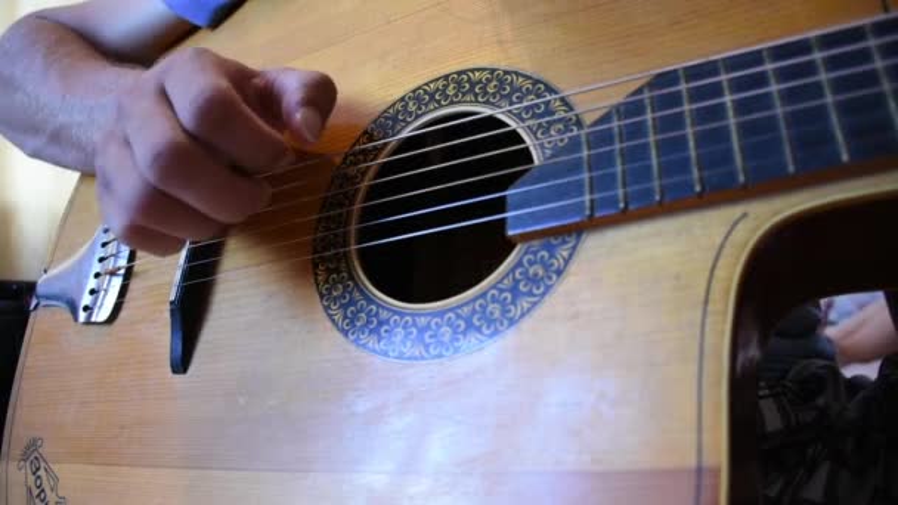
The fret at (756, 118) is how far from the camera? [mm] 319
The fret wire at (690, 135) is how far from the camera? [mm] 330
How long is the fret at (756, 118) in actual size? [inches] 1.8
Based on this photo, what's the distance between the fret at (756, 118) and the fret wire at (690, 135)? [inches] 0.9
